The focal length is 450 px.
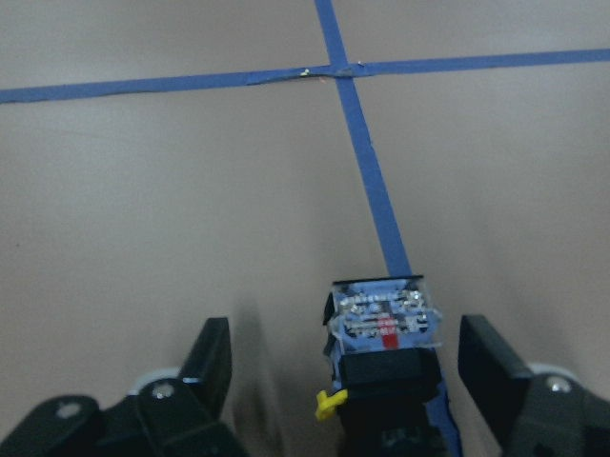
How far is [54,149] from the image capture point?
0.653 feet

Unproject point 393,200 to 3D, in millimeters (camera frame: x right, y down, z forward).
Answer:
(37, -12, 203)

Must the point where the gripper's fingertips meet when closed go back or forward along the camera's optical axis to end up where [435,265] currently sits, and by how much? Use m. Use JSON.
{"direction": "forward", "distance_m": 0.030}

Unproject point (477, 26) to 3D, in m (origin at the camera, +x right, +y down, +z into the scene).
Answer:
(0.099, -0.122, 0.269)

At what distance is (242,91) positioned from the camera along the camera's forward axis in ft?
0.740

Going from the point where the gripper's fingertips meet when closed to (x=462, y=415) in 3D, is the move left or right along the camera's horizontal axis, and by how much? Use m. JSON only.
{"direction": "right", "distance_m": 0.043}

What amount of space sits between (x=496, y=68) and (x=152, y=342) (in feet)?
0.749

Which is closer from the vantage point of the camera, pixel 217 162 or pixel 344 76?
pixel 217 162

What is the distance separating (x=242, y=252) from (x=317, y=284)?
0.034 meters

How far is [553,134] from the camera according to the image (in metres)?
0.232

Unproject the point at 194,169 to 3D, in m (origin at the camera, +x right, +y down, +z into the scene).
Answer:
(-0.053, -0.026, 0.201)

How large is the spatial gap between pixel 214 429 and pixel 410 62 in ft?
0.727

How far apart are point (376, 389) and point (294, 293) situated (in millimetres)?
57

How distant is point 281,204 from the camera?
0.197 meters

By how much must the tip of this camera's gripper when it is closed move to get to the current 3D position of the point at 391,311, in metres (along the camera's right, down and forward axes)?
(0.014, -0.011, -0.015)

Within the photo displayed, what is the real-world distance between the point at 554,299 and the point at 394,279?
0.084 meters

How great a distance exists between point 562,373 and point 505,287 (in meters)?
0.041

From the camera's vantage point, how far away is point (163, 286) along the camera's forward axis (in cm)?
17.4

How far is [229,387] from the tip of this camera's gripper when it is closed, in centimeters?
4.6

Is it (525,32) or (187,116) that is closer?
(187,116)

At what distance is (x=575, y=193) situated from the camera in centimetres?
21.5

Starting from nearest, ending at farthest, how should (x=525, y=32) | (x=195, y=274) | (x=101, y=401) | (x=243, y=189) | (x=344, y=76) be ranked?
(x=101, y=401), (x=195, y=274), (x=243, y=189), (x=344, y=76), (x=525, y=32)

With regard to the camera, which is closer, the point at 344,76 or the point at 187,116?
the point at 187,116

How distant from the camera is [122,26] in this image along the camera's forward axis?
240mm

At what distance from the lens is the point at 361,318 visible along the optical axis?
0.142 m

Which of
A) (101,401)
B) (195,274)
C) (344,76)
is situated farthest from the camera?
(344,76)

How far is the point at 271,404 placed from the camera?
15.7 cm
